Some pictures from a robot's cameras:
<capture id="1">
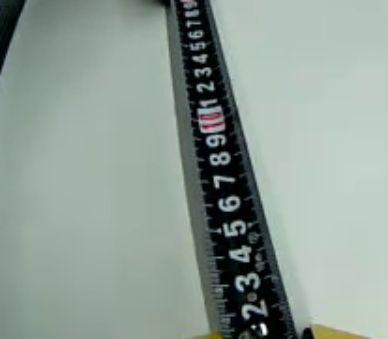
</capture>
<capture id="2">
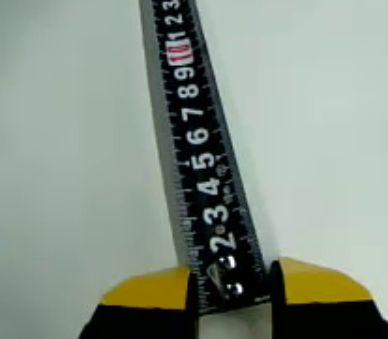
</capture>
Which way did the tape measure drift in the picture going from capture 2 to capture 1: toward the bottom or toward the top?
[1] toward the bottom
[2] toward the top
[1] toward the bottom
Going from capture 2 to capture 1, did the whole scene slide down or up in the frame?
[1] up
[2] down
[2] down
